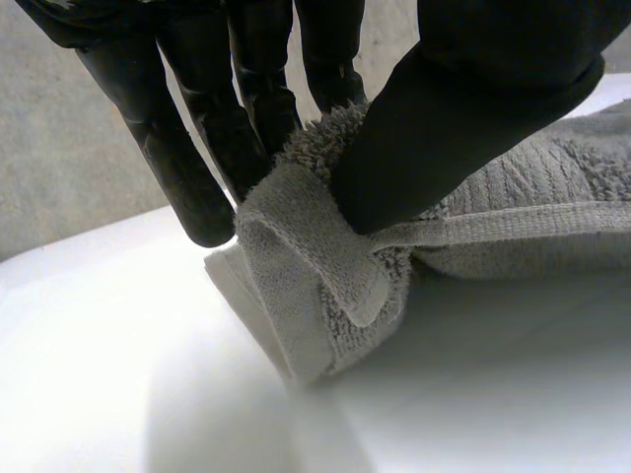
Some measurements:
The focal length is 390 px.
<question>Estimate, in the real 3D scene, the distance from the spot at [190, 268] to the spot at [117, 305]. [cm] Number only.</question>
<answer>7.5</answer>
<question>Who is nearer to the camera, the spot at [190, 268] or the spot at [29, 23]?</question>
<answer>spot at [190, 268]</answer>
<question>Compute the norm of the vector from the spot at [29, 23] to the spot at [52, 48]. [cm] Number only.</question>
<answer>3.5</answer>
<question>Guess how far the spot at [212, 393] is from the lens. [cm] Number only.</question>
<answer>22.9</answer>
